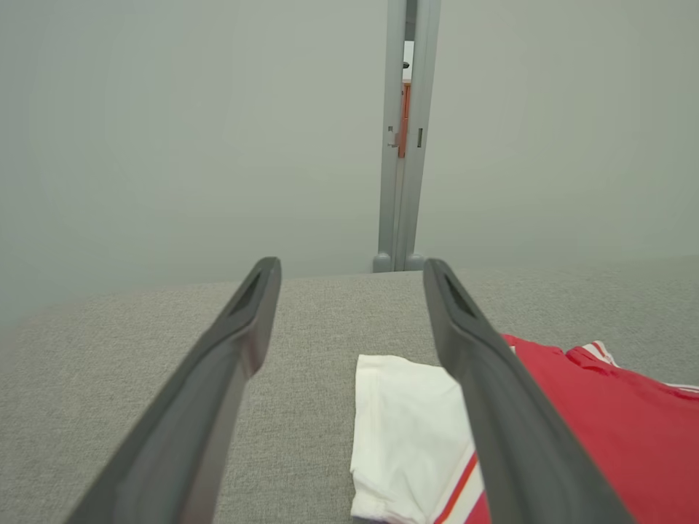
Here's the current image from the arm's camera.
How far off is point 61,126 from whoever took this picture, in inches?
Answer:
22.4
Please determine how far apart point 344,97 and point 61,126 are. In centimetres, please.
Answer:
48.3
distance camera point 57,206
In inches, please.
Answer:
24.7
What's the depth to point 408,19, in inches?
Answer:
22.4
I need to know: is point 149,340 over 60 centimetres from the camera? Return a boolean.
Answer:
false
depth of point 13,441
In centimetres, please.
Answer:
23.4
